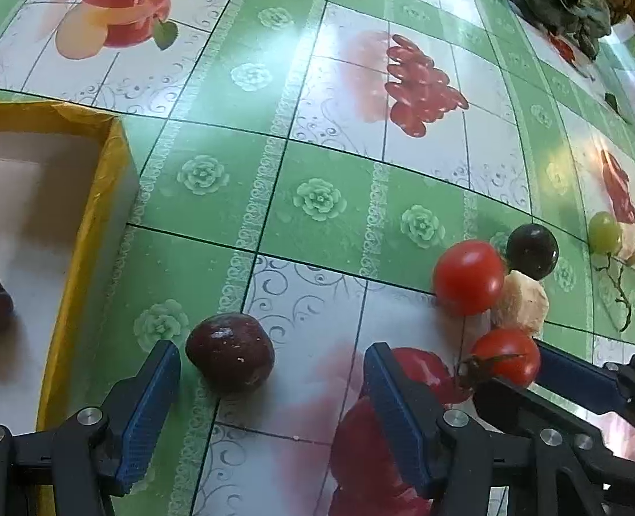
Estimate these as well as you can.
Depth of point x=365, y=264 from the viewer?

0.147 meters.

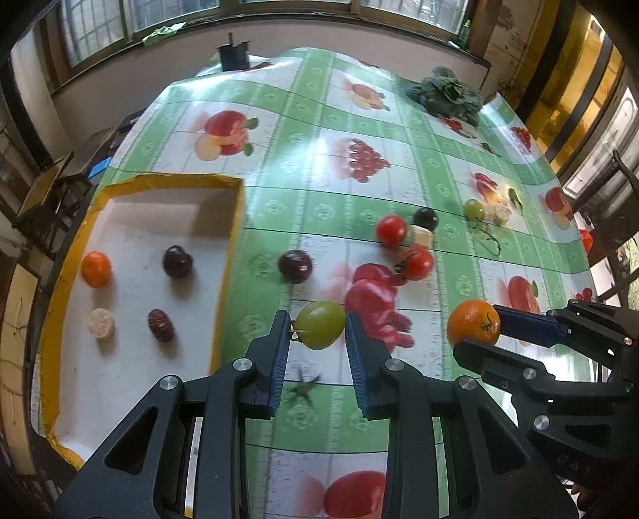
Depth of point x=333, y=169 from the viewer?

0.288 meters.

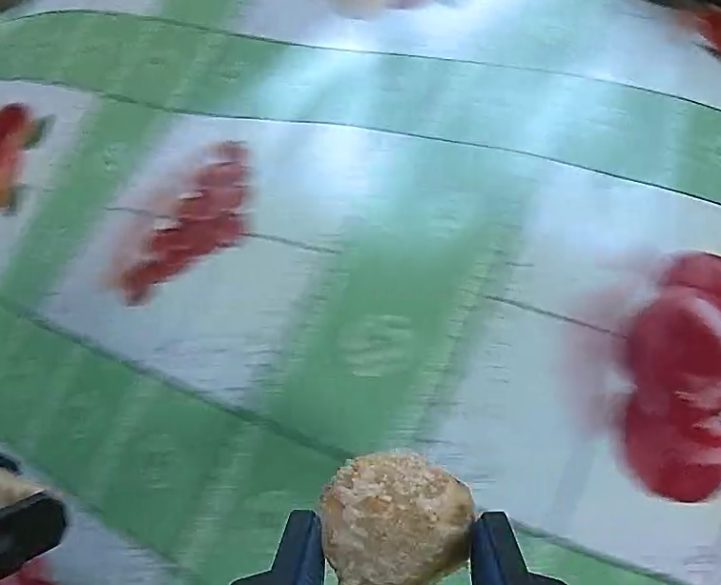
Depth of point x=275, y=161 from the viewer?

0.267 meters.

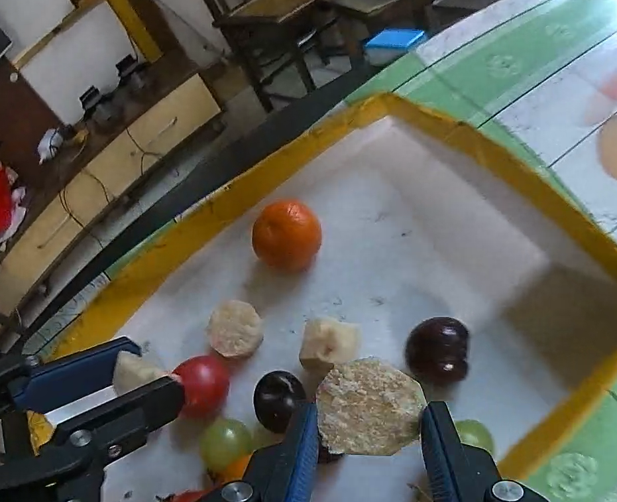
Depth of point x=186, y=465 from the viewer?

0.187 meters.

